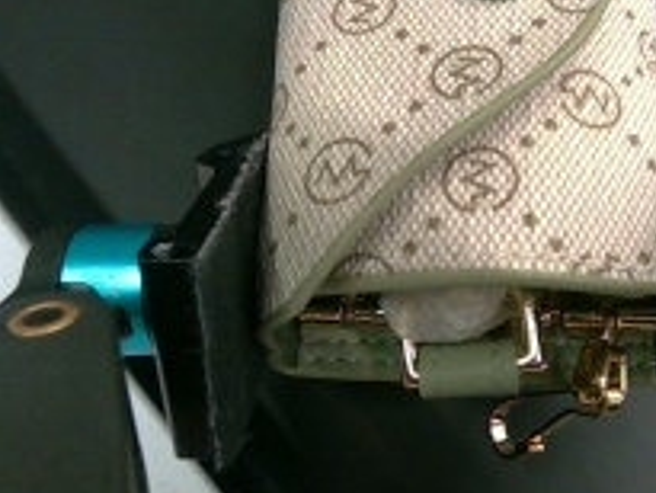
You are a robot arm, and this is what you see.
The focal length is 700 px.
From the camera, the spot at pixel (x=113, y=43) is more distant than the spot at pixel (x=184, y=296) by 67 mm.
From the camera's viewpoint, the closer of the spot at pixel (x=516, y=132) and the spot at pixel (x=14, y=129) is the spot at pixel (x=516, y=132).
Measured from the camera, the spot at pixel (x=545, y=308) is 89 mm away.
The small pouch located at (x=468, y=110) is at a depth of 85 mm.
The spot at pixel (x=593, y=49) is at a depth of 88 mm.
